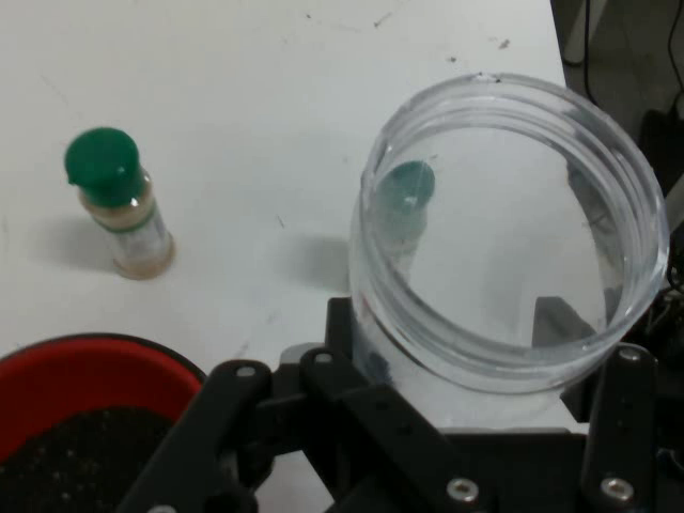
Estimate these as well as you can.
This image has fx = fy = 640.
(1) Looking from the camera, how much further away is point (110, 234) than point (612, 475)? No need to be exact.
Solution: Approximately 0.26 meters.
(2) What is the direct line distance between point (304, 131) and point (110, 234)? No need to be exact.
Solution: Somewhere around 0.17 meters.
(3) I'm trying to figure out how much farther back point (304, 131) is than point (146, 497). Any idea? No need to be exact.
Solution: About 0.37 meters further away.
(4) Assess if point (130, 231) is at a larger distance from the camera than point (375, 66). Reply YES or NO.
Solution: NO
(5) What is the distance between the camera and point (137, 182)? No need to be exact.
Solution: The camera is 0.34 meters from point (137, 182).
